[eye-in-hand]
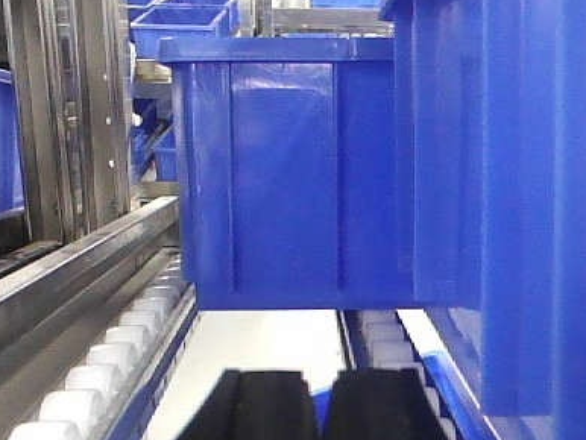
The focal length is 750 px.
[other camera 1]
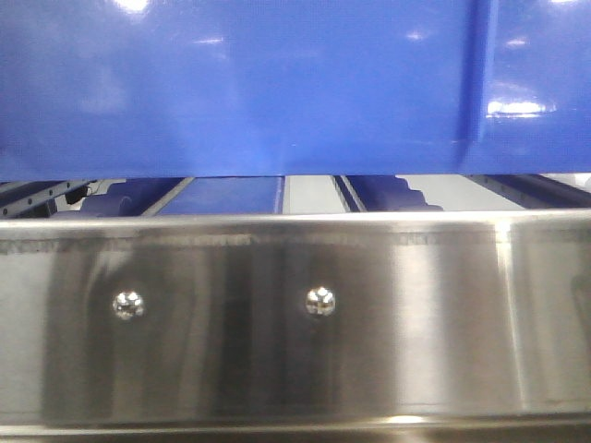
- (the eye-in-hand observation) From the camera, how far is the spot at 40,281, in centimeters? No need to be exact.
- 49 cm
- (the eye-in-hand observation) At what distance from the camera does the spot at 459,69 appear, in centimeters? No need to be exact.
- 31 cm
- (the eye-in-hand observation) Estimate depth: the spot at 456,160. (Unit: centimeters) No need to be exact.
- 32 cm
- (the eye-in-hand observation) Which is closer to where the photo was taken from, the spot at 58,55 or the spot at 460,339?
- The spot at 460,339
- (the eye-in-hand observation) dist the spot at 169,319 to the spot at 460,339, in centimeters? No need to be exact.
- 24 cm
